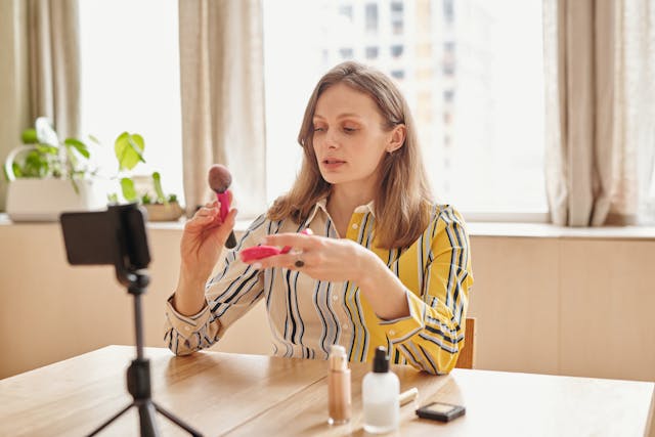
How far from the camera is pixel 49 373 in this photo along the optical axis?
5.15 ft

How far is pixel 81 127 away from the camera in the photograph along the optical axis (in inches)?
142

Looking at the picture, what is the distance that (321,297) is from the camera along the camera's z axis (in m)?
1.80

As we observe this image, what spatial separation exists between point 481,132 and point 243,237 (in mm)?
1369

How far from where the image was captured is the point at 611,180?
2.63m

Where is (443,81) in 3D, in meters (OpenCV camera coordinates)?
(0.44, -0.52, 3.03)

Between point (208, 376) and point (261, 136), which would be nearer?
point (208, 376)

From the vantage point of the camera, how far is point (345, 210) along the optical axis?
1929mm

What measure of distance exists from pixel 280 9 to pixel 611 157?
1.44 metres

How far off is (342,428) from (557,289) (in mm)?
1448

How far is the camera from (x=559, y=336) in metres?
2.47

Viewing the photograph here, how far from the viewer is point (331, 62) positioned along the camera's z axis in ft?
10.5

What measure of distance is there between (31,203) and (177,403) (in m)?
2.23

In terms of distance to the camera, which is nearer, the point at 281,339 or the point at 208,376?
the point at 208,376

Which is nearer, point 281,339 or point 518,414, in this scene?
point 518,414

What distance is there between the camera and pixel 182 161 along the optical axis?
323 centimetres

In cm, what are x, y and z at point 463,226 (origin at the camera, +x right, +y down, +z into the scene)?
(30, 2, 178)

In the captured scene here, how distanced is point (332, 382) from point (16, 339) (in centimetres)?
246

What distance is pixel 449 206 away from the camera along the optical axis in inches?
72.1

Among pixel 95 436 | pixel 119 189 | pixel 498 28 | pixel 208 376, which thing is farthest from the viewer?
pixel 119 189

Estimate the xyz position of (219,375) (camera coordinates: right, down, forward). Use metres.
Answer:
(-0.20, 0.30, 1.51)

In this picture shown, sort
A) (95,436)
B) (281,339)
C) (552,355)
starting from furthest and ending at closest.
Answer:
(552,355) > (281,339) > (95,436)

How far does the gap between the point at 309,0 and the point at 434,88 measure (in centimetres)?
64
